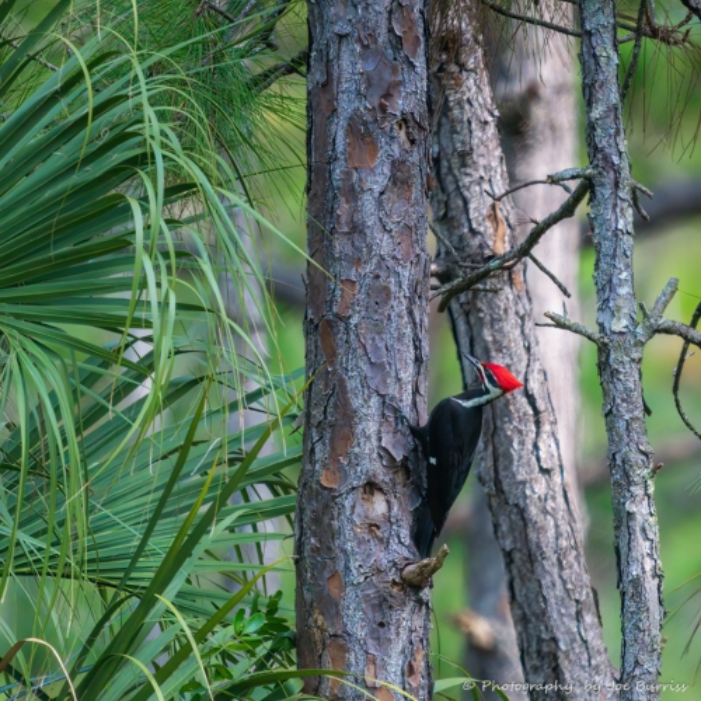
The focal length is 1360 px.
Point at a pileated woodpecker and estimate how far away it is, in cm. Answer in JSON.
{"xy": [454, 446], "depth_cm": 274.8}
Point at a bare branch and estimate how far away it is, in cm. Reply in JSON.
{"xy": [516, 250], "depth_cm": 328.3}
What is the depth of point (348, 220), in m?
2.658
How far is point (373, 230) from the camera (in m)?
2.657
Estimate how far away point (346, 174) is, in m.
2.664
